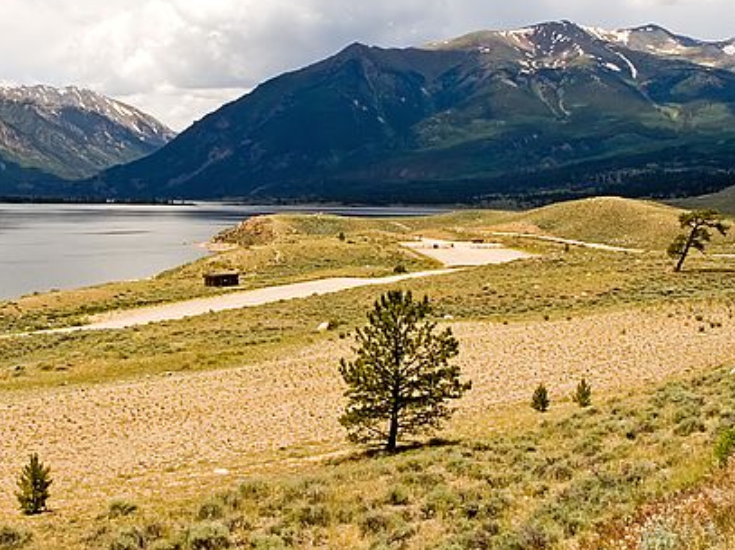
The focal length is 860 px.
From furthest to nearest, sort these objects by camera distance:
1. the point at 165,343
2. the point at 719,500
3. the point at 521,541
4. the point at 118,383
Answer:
1. the point at 165,343
2. the point at 118,383
3. the point at 521,541
4. the point at 719,500

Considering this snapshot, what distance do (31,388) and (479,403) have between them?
21.5 meters

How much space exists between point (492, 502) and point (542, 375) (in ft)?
69.1

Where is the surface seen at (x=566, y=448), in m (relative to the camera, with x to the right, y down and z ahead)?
(4.29, 3.87, 20.18)

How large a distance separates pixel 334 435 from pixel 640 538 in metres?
20.1

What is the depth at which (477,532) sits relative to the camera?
553 inches

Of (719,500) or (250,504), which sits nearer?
(719,500)

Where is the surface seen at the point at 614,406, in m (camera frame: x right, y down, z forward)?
(6.63, 3.63, 25.11)

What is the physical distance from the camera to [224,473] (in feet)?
74.5

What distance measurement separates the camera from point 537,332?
1925 inches

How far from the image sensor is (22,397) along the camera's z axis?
36.8 metres

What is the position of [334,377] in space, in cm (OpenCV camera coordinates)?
(-160, 463, 3877)

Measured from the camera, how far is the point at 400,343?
2501 centimetres

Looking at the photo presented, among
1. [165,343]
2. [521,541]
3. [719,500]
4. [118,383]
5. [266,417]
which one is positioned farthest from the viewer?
[165,343]

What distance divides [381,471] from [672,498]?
32.8 feet

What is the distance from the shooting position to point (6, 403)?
3540 cm

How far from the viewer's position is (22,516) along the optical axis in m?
18.8

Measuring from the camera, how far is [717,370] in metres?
29.9

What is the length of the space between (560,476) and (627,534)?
787 cm

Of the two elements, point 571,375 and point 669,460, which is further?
point 571,375

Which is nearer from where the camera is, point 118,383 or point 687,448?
point 687,448

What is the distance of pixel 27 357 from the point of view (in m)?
49.5

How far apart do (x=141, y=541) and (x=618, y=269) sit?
243 ft
